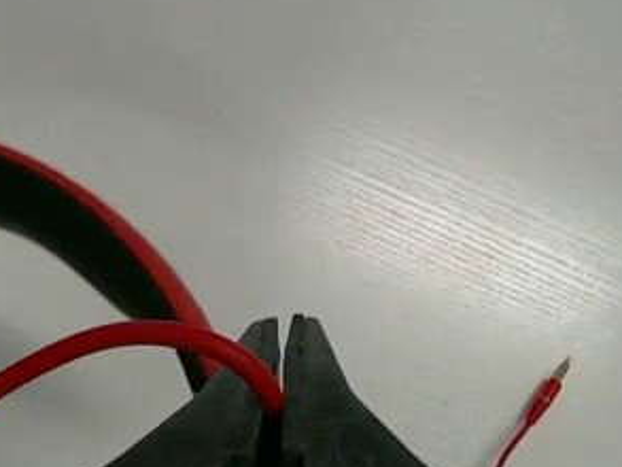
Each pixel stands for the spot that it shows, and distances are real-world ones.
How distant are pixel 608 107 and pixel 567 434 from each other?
162 millimetres

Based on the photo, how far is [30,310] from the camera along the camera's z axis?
1.241 feet

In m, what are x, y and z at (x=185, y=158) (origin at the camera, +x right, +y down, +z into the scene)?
(-0.059, -0.035, 0.396)

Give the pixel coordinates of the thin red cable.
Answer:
(37, 357)

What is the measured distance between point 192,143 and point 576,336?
0.669 feet

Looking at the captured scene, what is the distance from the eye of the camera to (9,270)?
380mm

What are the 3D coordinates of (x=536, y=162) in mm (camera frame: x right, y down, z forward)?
(110, -35, 411)

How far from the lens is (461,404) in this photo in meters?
0.39

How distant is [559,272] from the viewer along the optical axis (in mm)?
403

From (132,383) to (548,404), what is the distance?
0.19 meters

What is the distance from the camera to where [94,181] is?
390 mm

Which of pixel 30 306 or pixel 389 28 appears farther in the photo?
pixel 389 28

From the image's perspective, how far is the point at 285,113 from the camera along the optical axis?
40.3 centimetres

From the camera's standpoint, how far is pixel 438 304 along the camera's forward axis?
39.5cm

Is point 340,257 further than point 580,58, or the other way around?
point 580,58

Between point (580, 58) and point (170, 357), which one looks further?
point (580, 58)

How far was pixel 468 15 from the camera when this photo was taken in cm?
42.0

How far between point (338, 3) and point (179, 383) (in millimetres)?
199
